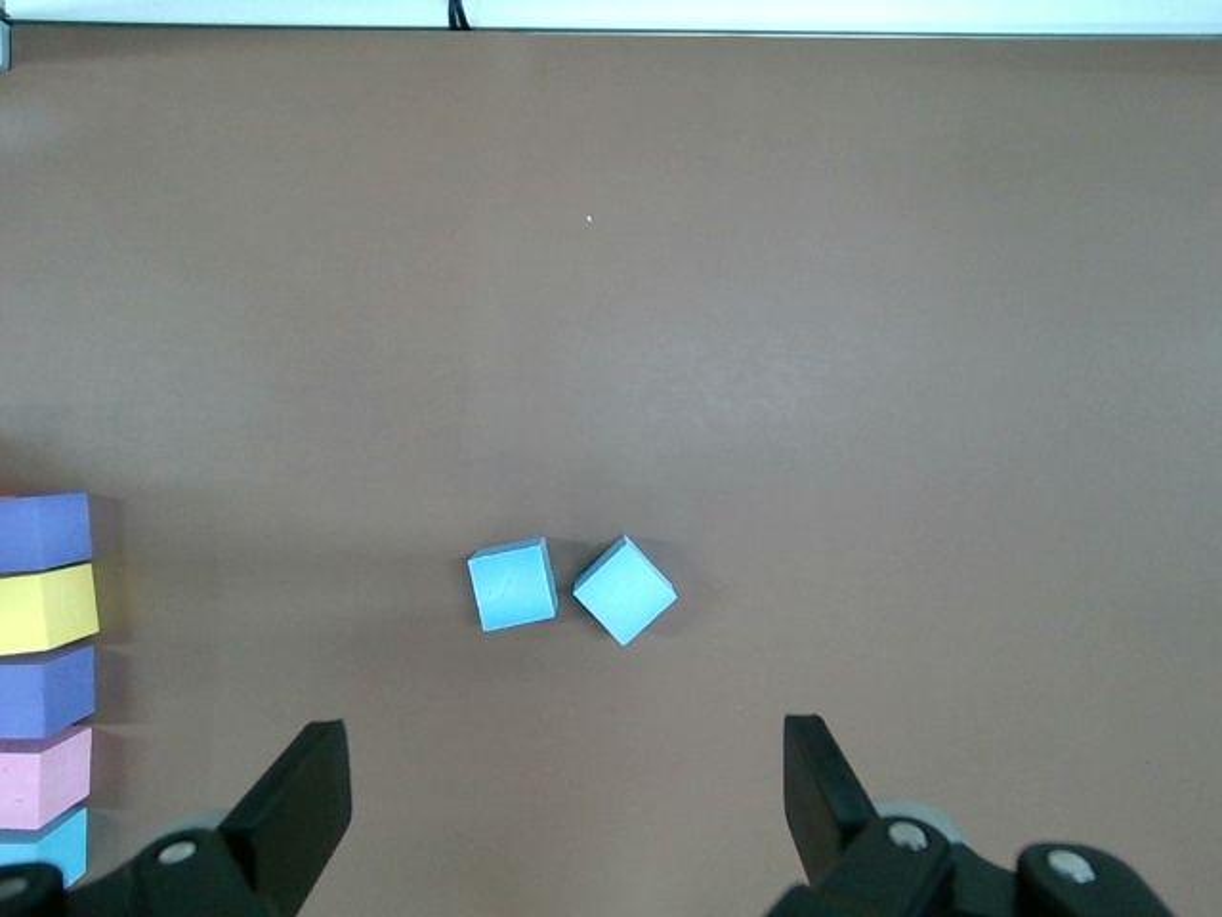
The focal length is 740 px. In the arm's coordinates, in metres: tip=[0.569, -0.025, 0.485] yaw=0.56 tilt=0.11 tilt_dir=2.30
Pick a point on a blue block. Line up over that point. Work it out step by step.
Blue block: at (625, 591)
Spot straight below the gripper: (608, 524)
Error right in the picture ≈ 0.014 m
Error up in the picture ≈ -0.050 m
Picture right, in the arm's axes = (cos(yaw), sin(yaw)) = (cos(0.56), sin(0.56)) = (0.847, 0.531)
Picture up, in the arm's axes = (-sin(yaw), cos(yaw)) = (-0.531, 0.847)
Move = error right × picture right + error up × picture up = 0.014 × (0.847, 0.531) + (-0.050) × (-0.531, 0.847) = (0.038, -0.035) m
Goal = tip + move = (0.569, -0.025) + (0.038, -0.035) = (0.607, -0.060) m
Length of the move = √(0.038² + (-0.035)²) = 0.052 m
Lined up before moving (within 0.02 m)? 0.052 ≥ 0.02, so no
